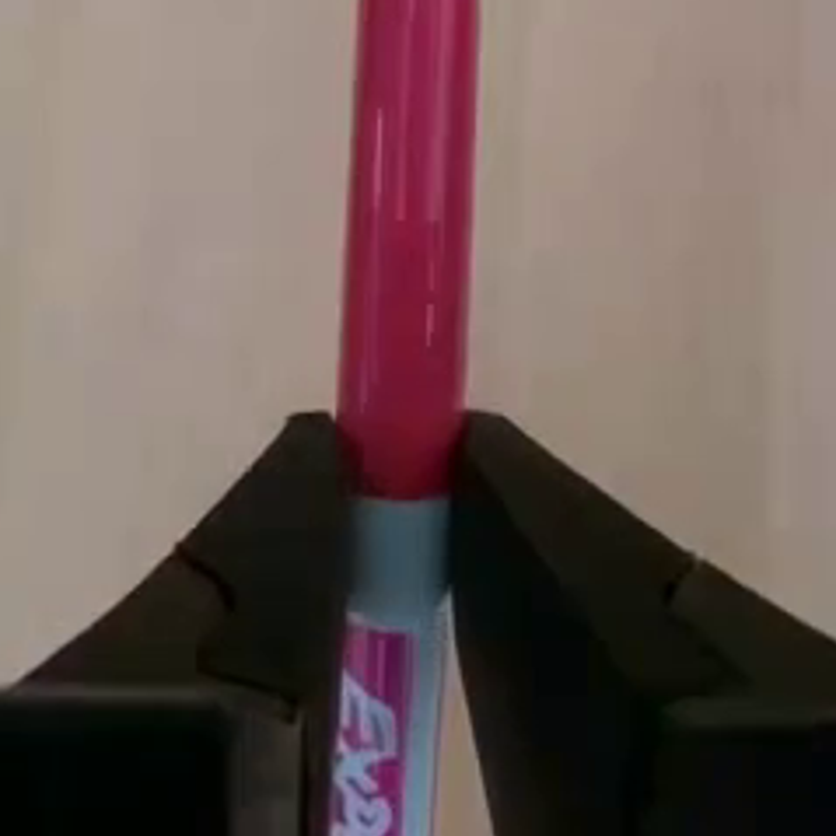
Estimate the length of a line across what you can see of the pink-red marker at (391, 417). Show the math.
Actual span ~ 1.1 cm
Endpoints: (338, 415), (460, 421)
Span in pixels = sqrt((460 - 338)**2 + (421 - 415)**2) = 122 px
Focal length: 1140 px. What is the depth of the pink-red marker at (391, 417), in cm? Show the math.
Distance = focal length * actual span / span in pixels = 1140 * 1.1 / 122 = 10.3 cm
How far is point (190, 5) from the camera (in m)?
0.241
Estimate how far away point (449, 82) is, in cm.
10.0
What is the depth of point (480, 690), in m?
0.088
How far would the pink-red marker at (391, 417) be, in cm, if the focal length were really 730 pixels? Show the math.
Distance = focal length * actual span / span in pixels = 730 * 1.1 / 122 = 6.6 cm
